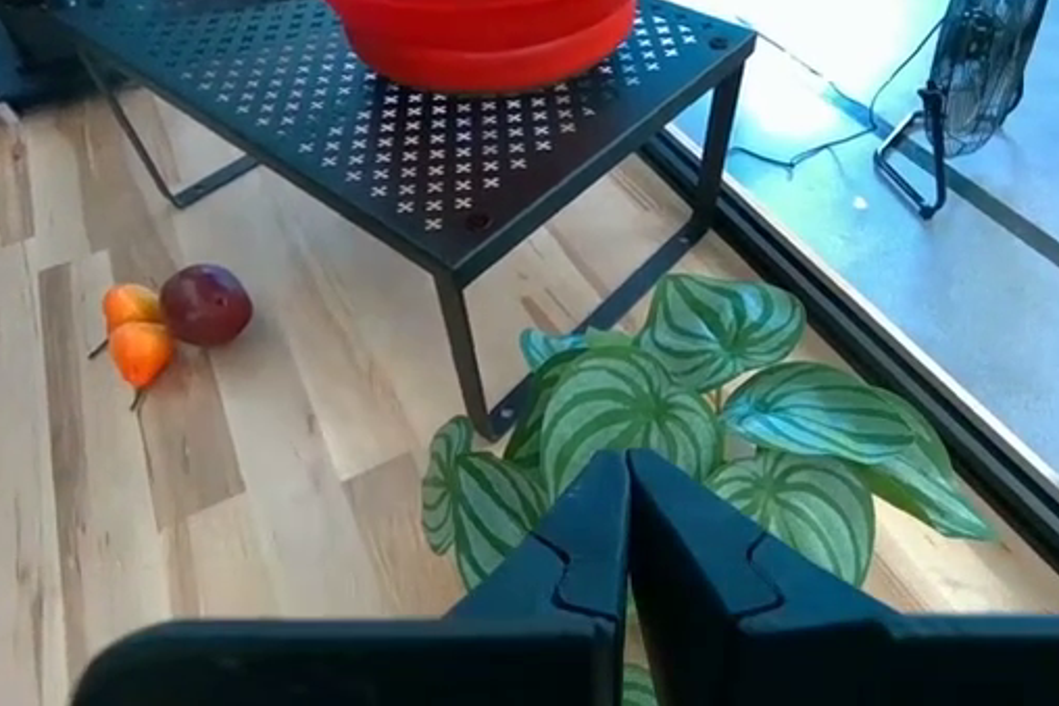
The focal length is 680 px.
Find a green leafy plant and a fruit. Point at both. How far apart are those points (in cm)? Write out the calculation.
Green leafy plant: pixel (841, 446), depth ≈ 19.9 cm
Fruit: pixel (207, 300), depth ≈ 37.6 cm
Gap across the image ≈ 28.8 cm
Depth gap = 37.6 - 19.9 = 17.7 cm
Total distance = √(gap across the image² + depth gap²) = √(28.8² + 17.7²) = 33.8 cm
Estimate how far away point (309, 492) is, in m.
0.344
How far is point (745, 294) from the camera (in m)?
0.231
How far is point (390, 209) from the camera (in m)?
0.266
